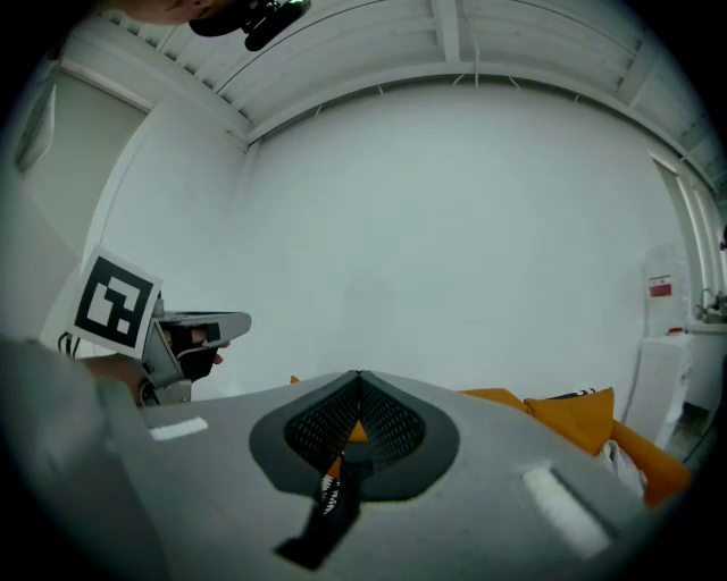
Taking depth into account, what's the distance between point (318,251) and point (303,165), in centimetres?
71.2 cm.
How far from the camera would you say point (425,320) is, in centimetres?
67.8 cm.
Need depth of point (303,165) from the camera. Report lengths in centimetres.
102.8 cm.
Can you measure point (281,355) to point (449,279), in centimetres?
96.9 cm.
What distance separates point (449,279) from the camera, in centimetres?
66.2 cm.
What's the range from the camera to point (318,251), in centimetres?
89.2 cm.
